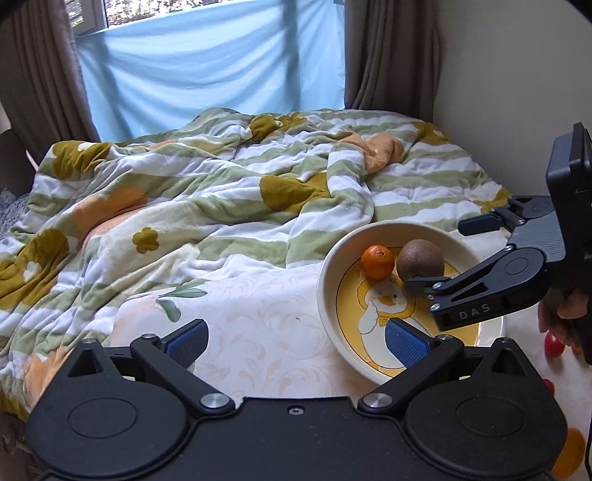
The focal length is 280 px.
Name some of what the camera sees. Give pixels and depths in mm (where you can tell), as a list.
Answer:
- cream bowl (328, 266): 260 mm
- brown kiwi (421, 259): 249 mm
- orange fruit (571, 457)
- small orange mandarin (377, 262): 266 mm
- striped blanket (221, 199): 627 mm

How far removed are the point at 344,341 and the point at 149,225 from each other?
535 mm

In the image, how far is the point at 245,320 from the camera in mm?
264

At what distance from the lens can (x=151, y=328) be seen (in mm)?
257

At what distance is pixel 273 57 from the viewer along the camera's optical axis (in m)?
1.052

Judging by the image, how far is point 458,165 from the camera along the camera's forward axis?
2.449ft

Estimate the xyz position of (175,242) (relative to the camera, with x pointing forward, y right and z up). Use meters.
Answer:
(0.579, -0.271, 0.035)

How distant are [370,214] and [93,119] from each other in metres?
1.346

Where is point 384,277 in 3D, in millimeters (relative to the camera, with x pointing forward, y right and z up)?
(272, 90, -20)

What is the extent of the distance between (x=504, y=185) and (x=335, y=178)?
0.734m

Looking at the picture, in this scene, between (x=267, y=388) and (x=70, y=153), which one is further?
(x=70, y=153)

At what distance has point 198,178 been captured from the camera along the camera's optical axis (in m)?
0.710

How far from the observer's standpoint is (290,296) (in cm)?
28.1

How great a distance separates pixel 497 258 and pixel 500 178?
987mm

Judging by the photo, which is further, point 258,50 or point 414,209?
point 258,50

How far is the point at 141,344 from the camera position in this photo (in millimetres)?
86

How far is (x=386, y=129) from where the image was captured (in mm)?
930

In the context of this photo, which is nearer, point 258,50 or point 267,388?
point 267,388
